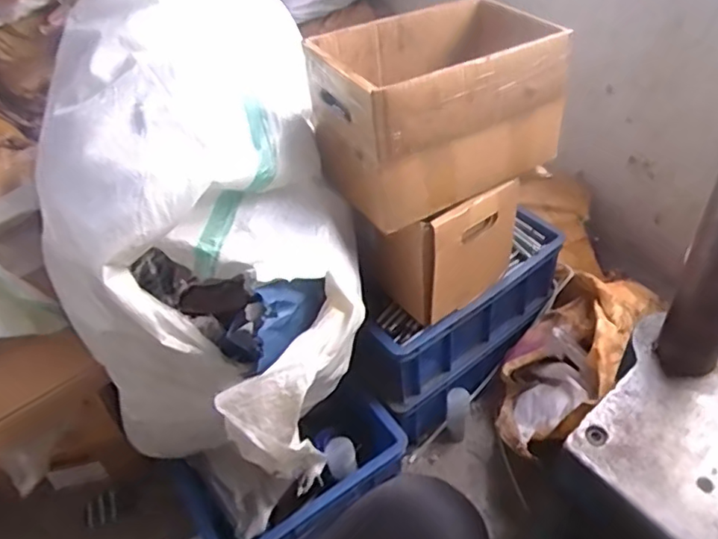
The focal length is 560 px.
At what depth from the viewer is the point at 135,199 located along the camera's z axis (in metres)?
0.654

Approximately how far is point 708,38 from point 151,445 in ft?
3.663

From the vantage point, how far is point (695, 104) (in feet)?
3.128

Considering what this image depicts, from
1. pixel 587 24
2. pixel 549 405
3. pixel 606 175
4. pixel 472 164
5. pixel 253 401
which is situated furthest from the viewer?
pixel 606 175

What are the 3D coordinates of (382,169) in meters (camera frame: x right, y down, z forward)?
(0.030, -0.118, 0.650)

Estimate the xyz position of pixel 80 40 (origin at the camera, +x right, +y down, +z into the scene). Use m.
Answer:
(-0.378, -0.320, 0.820)

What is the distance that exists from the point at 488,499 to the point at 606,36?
87.1 cm

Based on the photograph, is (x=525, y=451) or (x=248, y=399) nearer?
(x=248, y=399)

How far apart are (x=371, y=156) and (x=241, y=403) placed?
295 mm

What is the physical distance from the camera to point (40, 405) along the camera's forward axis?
0.834 meters

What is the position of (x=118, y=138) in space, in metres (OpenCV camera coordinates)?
(-0.267, -0.152, 0.680)

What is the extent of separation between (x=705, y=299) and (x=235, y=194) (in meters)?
0.521

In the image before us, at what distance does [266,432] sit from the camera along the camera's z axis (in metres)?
0.623

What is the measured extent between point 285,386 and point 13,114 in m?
1.398

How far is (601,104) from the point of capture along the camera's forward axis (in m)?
1.112

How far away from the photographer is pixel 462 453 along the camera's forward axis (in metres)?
1.007

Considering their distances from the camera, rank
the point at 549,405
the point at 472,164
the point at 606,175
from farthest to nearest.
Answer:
the point at 606,175, the point at 549,405, the point at 472,164

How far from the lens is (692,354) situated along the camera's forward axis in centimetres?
55.5

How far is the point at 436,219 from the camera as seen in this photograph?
733mm

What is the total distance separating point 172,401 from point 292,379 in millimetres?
232

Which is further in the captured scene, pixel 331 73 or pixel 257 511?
pixel 257 511

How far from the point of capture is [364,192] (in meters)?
0.697

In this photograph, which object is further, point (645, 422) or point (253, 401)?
point (253, 401)
